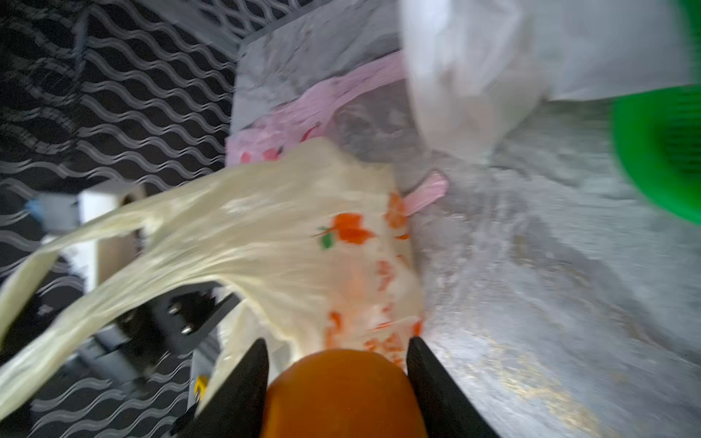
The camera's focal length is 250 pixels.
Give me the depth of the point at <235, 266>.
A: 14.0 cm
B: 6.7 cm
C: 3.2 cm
A
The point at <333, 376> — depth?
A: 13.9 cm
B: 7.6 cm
B
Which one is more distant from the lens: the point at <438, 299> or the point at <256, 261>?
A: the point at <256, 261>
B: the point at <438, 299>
B
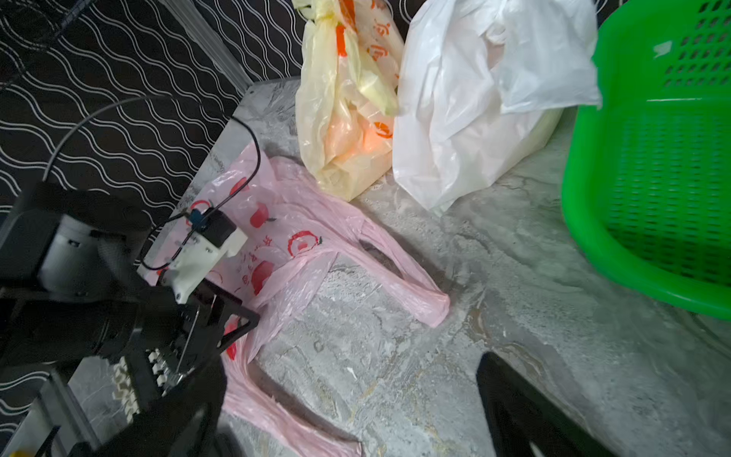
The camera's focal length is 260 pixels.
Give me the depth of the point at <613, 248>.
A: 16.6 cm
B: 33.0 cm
A
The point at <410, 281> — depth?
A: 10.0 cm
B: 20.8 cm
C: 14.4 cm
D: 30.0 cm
D
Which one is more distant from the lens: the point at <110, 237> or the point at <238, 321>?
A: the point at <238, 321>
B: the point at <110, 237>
A
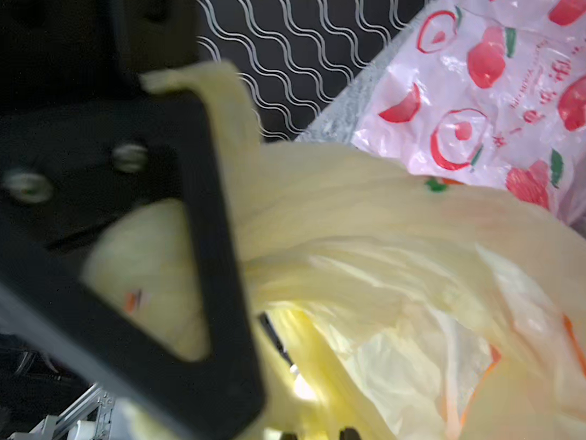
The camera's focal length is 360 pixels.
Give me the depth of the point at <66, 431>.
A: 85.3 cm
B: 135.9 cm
A
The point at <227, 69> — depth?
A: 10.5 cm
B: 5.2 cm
A
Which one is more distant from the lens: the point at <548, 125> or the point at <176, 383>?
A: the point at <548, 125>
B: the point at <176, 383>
A
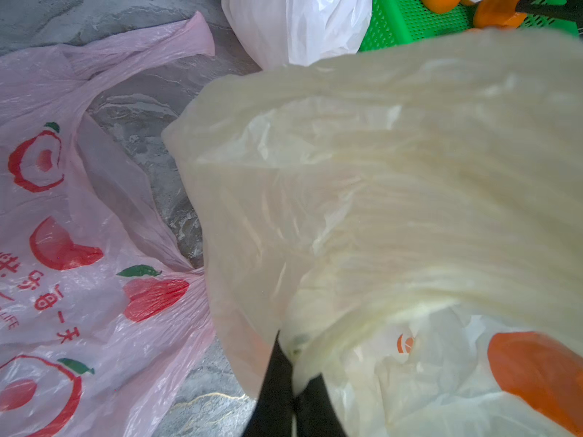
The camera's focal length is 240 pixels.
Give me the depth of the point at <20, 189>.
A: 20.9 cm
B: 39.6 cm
A
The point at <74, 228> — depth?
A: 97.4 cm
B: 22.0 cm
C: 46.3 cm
B
